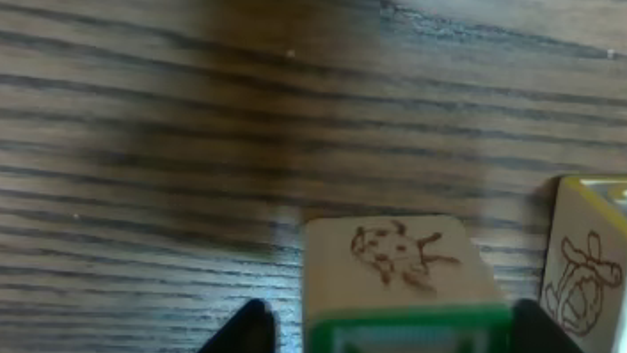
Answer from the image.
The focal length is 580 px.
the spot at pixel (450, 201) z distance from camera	109 mm.
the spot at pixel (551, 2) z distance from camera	96 mm.
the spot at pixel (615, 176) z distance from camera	106 mm.
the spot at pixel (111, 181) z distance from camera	108 mm.
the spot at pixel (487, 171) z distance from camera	107 mm.
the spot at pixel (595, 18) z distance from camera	96 mm.
